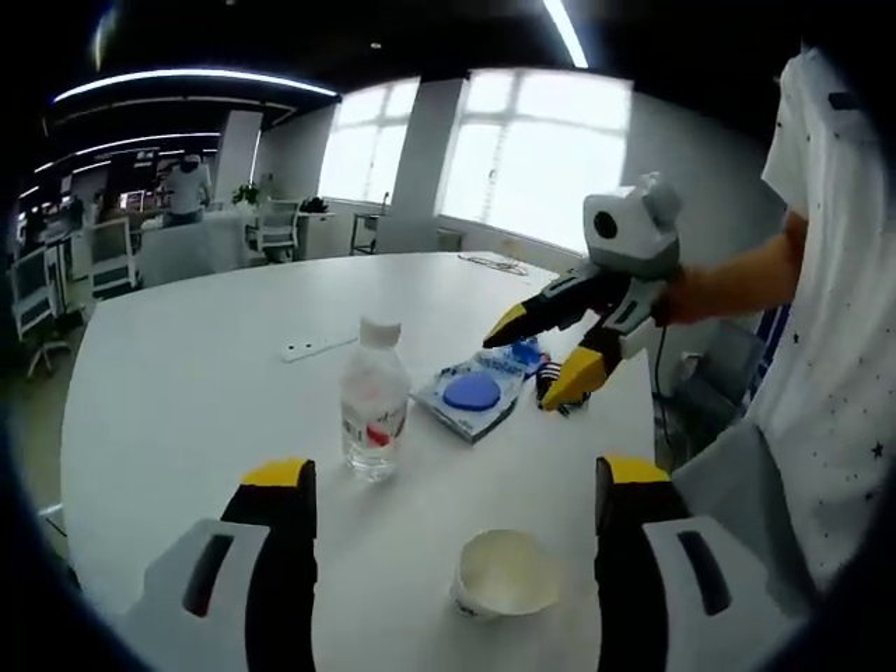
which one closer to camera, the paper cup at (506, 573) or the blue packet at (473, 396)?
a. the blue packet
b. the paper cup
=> b
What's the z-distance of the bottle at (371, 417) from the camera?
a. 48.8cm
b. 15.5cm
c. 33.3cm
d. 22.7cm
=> d
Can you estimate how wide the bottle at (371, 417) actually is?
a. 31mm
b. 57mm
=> b
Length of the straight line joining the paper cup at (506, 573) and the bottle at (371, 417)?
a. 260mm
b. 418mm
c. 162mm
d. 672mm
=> c
